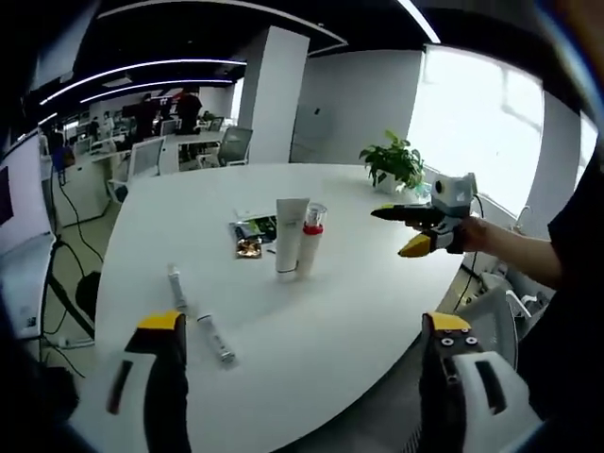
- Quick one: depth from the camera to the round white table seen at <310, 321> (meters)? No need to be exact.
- Around 0.3 m
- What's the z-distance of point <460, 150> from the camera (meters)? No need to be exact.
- Around 1.7 m
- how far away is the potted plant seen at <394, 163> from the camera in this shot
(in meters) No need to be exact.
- Around 1.0 m
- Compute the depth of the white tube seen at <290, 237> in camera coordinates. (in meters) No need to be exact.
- Around 0.4 m
